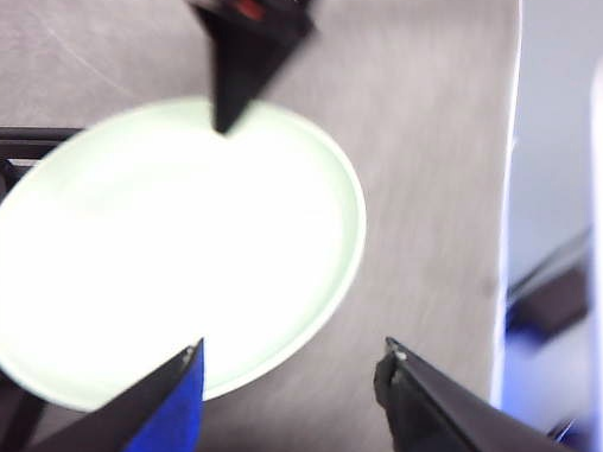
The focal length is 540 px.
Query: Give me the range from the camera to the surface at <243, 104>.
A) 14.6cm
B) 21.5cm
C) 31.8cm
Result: C)
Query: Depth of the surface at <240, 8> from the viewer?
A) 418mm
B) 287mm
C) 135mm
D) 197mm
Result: B)
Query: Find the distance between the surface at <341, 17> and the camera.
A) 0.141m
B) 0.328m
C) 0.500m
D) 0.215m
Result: C)
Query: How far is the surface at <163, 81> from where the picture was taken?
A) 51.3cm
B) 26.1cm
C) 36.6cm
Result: A)
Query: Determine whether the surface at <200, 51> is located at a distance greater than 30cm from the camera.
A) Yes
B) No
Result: A)
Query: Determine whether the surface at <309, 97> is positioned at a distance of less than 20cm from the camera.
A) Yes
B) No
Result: B)
